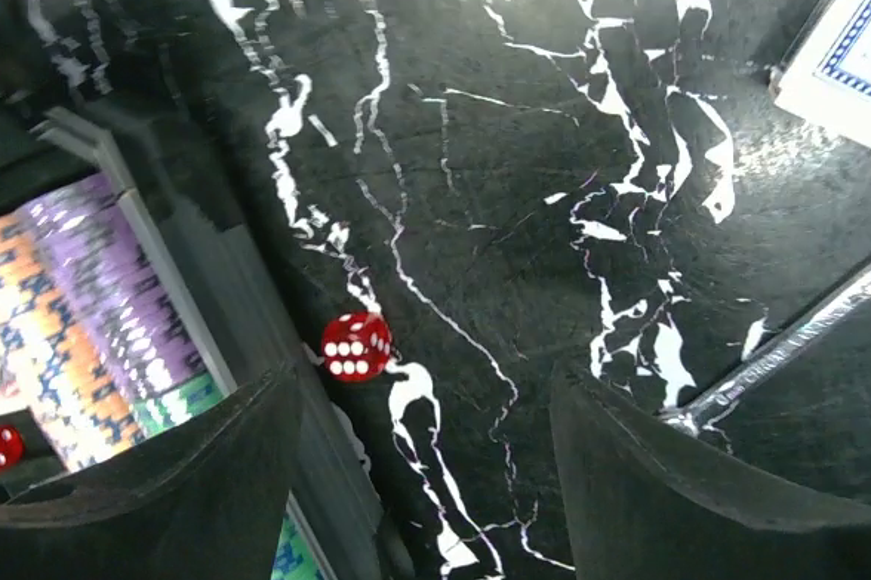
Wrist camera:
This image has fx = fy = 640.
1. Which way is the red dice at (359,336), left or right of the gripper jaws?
left
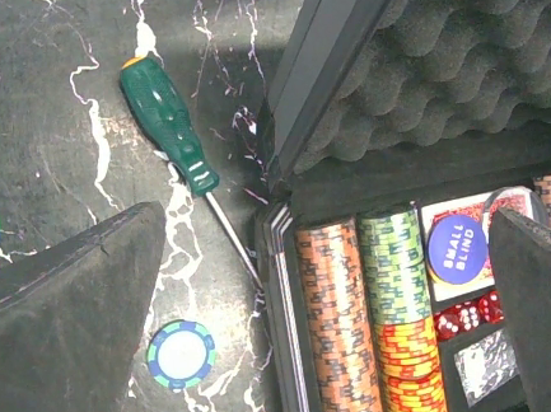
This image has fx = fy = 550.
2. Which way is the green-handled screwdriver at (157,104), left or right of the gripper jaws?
left
